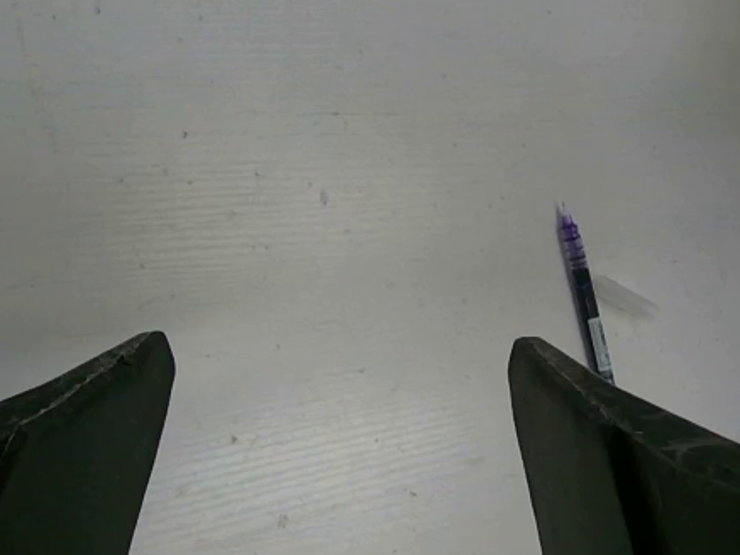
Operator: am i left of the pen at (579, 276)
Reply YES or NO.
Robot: YES.
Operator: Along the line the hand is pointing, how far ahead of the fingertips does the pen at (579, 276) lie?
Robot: 0.147 meters in the pointing direction.
